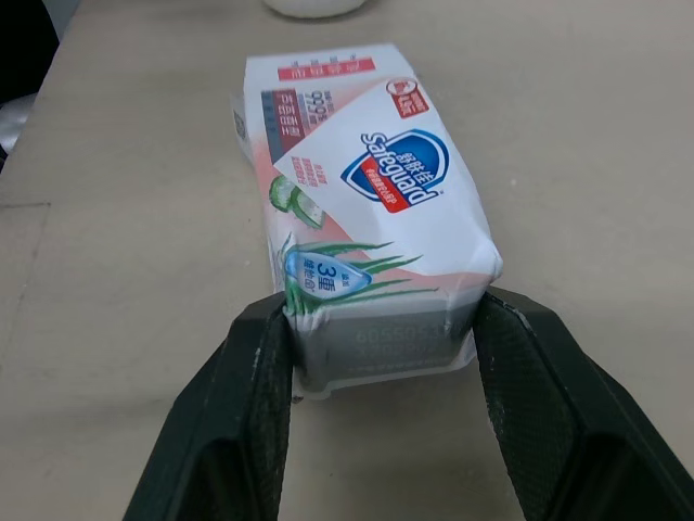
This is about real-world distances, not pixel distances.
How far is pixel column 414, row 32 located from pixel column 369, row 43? 1.0 in.
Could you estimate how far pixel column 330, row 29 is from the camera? 8.4 in.
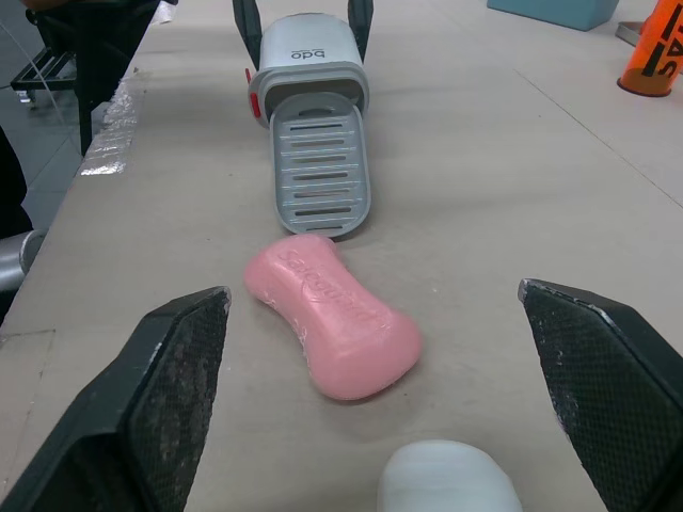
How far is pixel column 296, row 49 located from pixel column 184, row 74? 7.9 in.
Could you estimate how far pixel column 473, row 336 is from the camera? 7.3 in.
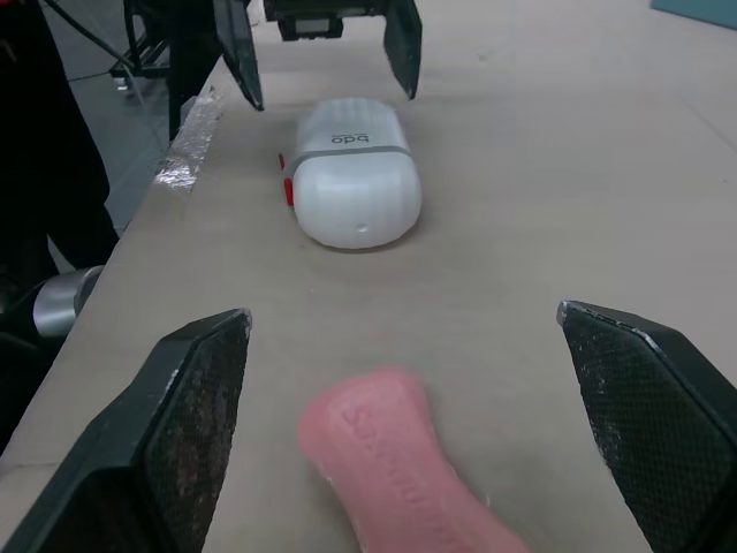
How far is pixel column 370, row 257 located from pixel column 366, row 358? 2.5 in.
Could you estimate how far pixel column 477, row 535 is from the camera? 4.8 in.
